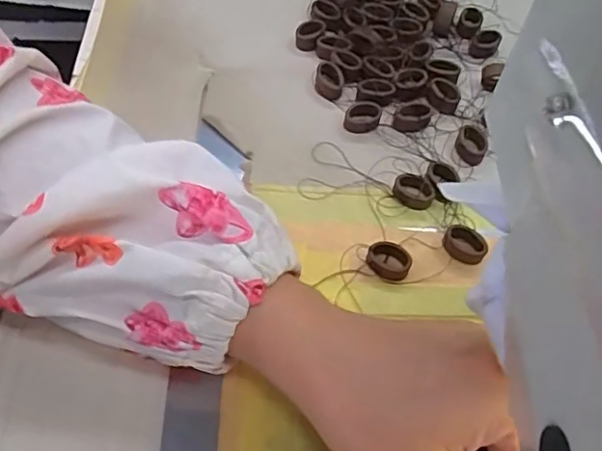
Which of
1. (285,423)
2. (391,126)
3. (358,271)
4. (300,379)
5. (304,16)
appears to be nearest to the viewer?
(300,379)

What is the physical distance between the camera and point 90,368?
0.823ft

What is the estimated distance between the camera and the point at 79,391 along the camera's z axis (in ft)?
0.805

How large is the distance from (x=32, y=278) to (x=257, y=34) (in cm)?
21.7

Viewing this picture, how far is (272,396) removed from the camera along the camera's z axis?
0.799ft

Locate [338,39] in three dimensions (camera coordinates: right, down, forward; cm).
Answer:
(2.2, -11.2, 35.4)

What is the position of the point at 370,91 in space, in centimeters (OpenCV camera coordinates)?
(3.9, -7.6, 33.2)

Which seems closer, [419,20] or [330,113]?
[330,113]

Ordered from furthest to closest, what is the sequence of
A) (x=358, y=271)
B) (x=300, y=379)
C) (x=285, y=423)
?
(x=358, y=271)
(x=285, y=423)
(x=300, y=379)

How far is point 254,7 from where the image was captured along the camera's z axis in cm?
38.3

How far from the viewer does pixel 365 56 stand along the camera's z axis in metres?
0.346

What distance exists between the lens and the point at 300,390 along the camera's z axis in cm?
20.6

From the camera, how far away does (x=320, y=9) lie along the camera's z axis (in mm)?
371

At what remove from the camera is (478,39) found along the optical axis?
367 millimetres

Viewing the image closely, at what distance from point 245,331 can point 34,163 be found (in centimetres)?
10.0

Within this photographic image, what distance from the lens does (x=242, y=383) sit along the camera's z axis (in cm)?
24.5

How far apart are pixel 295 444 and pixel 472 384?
0.262ft

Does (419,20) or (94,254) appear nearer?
(94,254)

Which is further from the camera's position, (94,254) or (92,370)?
(92,370)

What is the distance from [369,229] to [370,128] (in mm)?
63

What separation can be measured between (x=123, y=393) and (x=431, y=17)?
29.0 cm

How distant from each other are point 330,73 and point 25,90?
0.546 ft

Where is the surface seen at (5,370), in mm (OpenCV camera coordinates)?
(-125, 61, 249)
